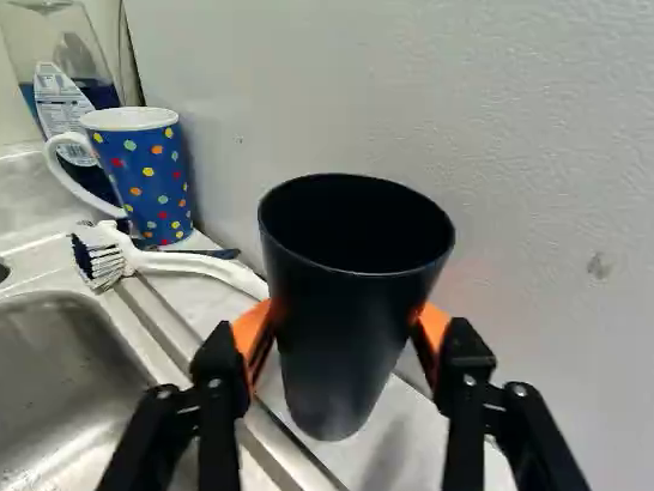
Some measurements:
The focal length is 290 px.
Q: The spotted mug at pixel column 144, row 180 — depth?
(A) 308 millimeters
(B) 462 millimeters
A: A
Q: What is the distance between the bottle at pixel column 62, row 98 and the spotted mug at pixel column 144, row 180, measured point to point?
(A) 73 millimeters
(B) 119 millimeters
(C) 196 millimeters
A: B
Q: Estimate the camera's range to the bottle at pixel column 62, row 98.
(A) 94 millimeters
(B) 306 millimeters
(C) 170 millimeters
(D) 52 millimeters
A: B
Q: If I'm looking through this camera, how far away is the surface at column 265, row 438?
(A) 379 millimeters
(B) 200 millimeters
(C) 106 millimeters
A: B
Q: Tell me the distance between the camera and the surface at column 534, row 327.
(A) 260 millimeters
(B) 427 millimeters
(C) 158 millimeters
(D) 96 millimeters
A: C
Q: What's the camera's distance to the surface at column 582, row 96?
(A) 58 millimeters
(B) 30 millimeters
(C) 16 millimeters
(D) 111 millimeters
A: D
Q: I want to know how far the surface at column 168, row 414 is from the camera.
(A) 110 millimeters
(B) 232 millimeters
A: A
